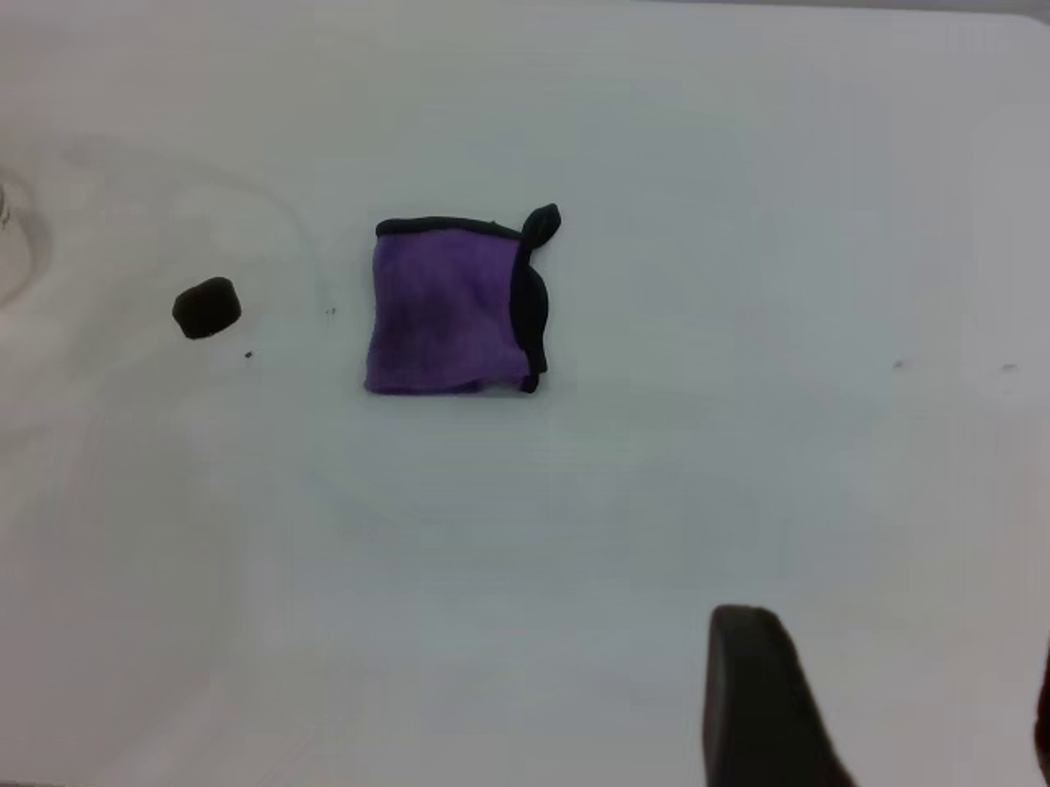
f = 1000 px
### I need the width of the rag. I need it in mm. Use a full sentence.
Width-wise, the rag comes in at 104 millimetres.

